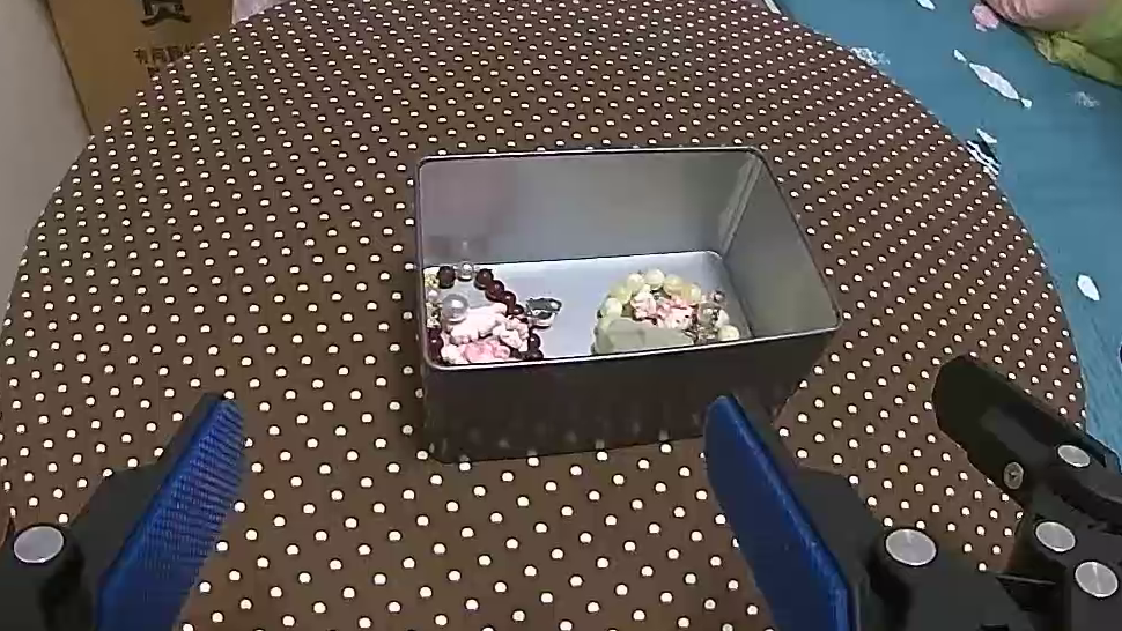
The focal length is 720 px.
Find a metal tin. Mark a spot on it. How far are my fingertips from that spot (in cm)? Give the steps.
Where the fingertips would meet: pixel (478, 403), depth ≈ 13.1 cm
Metal tin: pixel (563, 225), depth ≈ 30.5 cm
Forward = object depth - fingertip depth = 30.5 - 13.1 = 17.4 cm
Right of the fingertips ≈ 3.6 cm
Down from the fingertips ≈ -3.1 cm
Total distance = √(forward² + right² + down²) = √(17.4² + 3.6² + (-3.1)²) = 18.0 cm
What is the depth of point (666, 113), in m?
0.406
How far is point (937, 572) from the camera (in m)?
0.063
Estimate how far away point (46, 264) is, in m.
0.312
